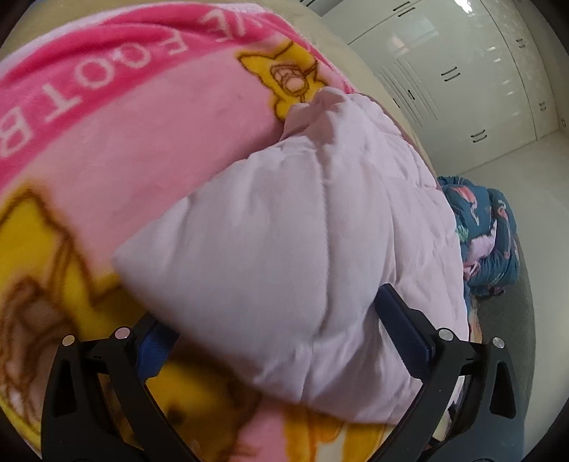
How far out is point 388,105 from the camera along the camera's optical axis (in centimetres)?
87.9

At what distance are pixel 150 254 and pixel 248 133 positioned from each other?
15.1 centimetres

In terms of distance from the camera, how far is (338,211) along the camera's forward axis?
91 mm

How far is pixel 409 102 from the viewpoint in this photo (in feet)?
5.98

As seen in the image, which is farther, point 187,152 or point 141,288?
point 187,152

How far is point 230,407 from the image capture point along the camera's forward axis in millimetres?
108

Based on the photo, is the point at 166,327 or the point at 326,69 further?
the point at 326,69

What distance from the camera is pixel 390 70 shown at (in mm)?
1630

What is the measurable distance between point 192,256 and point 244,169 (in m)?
0.04

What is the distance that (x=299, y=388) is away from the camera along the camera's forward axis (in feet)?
0.28

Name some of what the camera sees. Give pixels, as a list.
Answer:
- pale pink quilted garment (294, 227)

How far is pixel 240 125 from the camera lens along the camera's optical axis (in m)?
0.18

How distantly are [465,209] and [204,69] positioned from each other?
1.03m

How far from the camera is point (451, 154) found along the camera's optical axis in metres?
2.02

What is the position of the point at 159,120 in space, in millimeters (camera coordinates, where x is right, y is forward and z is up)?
(-89, 126, 78)

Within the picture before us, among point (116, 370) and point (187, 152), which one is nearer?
point (116, 370)

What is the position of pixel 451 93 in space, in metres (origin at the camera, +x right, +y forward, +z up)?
(1.762, 1.490, 1.427)

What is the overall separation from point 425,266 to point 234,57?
28.5cm
